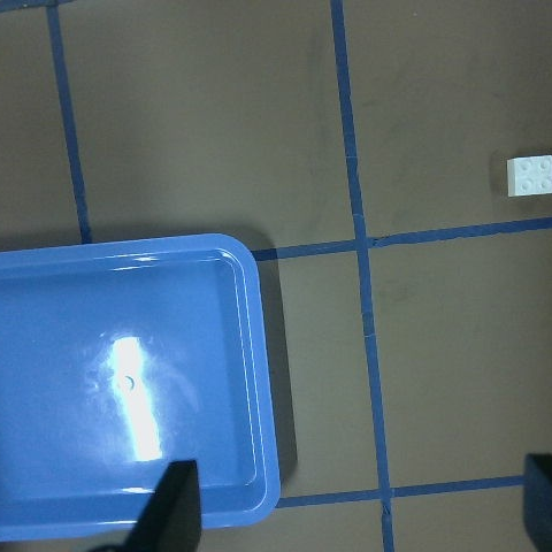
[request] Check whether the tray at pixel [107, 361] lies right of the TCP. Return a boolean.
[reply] False
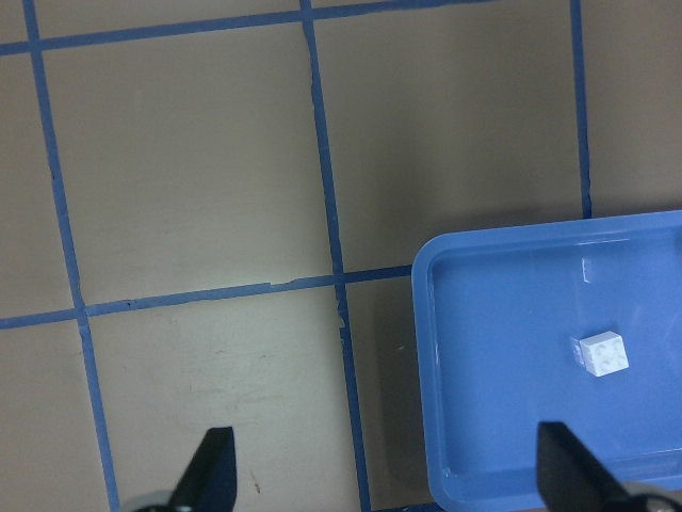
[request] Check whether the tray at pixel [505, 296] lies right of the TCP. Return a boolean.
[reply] True
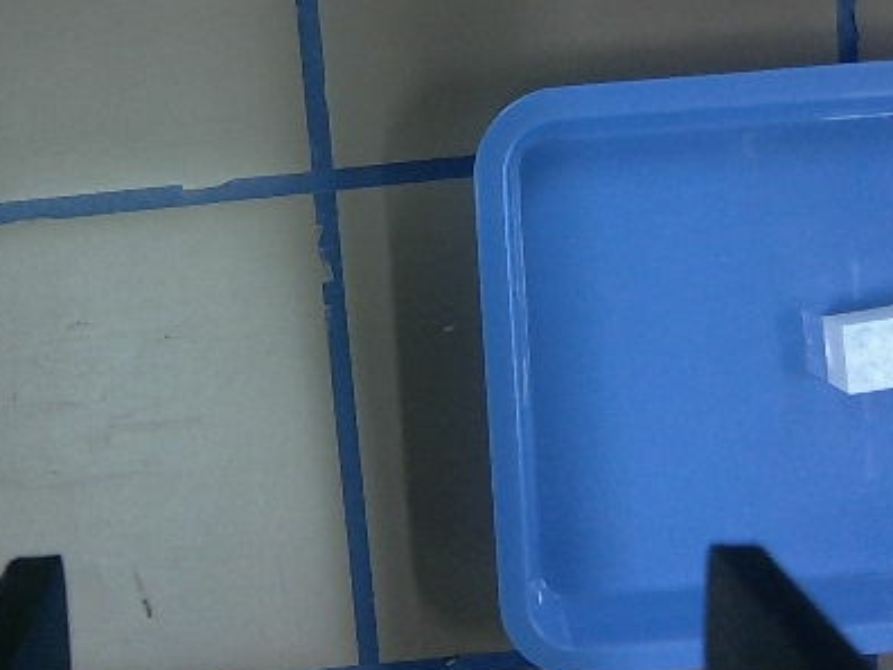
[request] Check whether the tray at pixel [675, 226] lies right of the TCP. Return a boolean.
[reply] True
